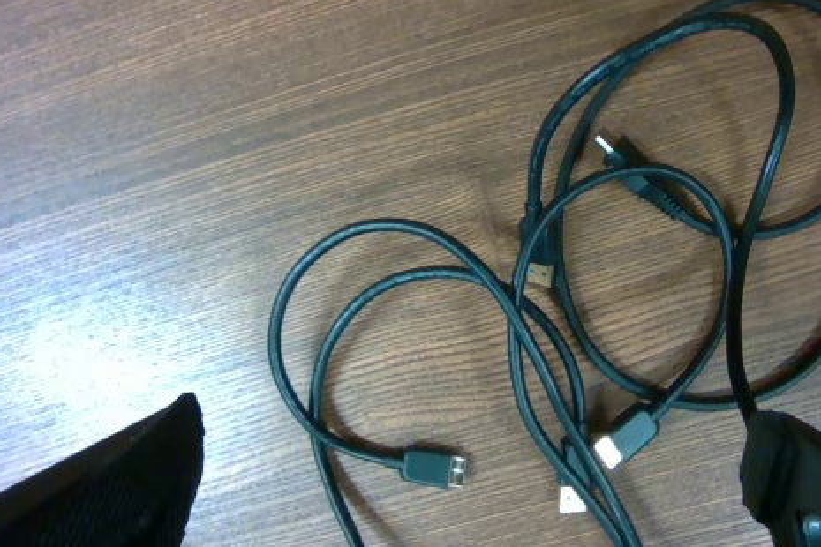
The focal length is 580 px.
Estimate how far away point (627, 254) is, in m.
0.26
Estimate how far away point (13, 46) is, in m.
0.30
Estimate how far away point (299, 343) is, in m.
0.26
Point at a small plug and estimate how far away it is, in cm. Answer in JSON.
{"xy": [435, 468], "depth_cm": 24.2}
